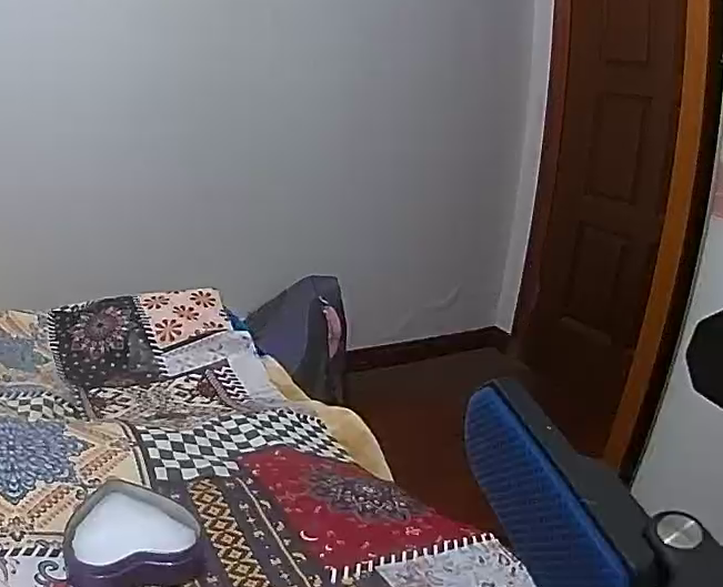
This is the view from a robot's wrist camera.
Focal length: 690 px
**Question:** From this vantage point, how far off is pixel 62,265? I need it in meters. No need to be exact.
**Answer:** 1.58

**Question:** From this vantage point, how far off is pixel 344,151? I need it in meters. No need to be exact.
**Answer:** 1.95

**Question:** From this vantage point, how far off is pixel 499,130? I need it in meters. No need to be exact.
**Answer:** 2.28

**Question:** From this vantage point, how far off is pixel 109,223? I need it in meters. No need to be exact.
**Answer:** 1.62

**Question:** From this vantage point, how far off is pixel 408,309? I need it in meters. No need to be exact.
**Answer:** 2.30

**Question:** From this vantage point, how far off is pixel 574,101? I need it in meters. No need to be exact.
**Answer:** 2.16

